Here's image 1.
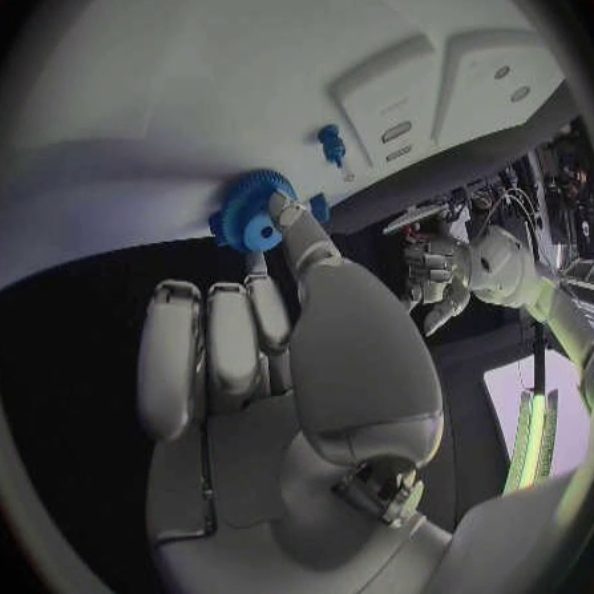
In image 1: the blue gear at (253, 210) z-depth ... 11.6 centimetres.
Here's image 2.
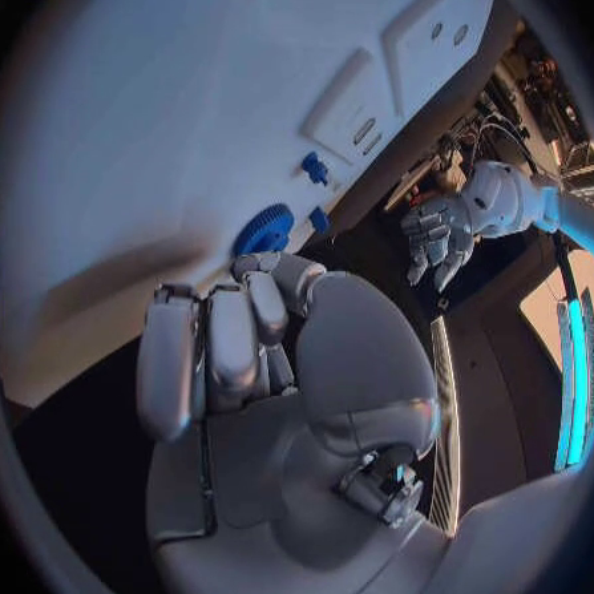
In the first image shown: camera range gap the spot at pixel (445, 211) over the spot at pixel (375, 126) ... 100.9 centimetres.
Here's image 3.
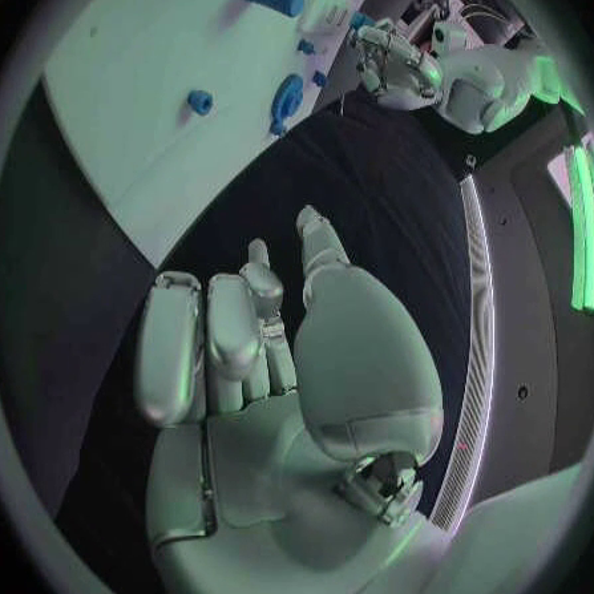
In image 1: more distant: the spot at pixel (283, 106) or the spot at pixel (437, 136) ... The spot at pixel (437, 136).
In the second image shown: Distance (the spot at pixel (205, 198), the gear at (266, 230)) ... 6.1 centimetres.
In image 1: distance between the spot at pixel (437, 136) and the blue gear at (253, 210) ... 17.4 centimetres.
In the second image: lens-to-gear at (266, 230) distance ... 13.6 centimetres.
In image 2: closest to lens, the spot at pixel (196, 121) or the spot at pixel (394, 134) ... The spot at pixel (196, 121).
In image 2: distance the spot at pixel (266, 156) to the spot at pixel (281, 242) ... 7.7 centimetres.
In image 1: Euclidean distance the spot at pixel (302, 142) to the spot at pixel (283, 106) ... 3.3 centimetres.
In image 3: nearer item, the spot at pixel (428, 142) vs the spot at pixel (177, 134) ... The spot at pixel (177, 134).
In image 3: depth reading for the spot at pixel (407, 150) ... 114.4 centimetres.
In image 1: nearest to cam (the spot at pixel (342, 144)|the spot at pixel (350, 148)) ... The spot at pixel (342, 144).
